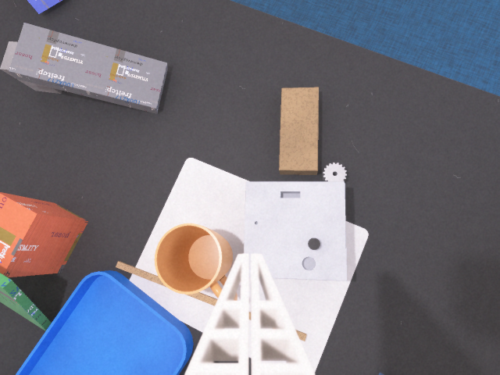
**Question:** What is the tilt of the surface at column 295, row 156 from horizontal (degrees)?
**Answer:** 0°

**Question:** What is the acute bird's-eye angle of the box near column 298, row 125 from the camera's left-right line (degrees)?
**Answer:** 87°

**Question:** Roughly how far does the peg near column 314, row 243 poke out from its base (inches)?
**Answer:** 0.3 inches

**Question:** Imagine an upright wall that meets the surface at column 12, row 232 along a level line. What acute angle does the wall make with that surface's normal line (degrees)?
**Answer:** 0°

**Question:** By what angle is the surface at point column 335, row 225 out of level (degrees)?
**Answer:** 0°

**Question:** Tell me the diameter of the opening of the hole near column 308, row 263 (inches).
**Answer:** 0.6 inches

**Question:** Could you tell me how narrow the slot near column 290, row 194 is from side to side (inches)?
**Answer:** 0.3 inches

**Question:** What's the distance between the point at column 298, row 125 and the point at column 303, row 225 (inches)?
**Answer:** 5.6 inches

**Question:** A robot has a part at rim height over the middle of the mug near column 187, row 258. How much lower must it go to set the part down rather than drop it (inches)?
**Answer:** 3.6 inches

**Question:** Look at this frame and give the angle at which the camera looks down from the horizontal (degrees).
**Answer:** 77°

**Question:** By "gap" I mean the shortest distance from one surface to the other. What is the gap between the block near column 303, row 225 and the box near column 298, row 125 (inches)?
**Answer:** 0.9 inches

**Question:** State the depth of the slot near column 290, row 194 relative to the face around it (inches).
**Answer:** 0.5 inches

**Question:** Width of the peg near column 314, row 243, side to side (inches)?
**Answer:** 0.5 inches

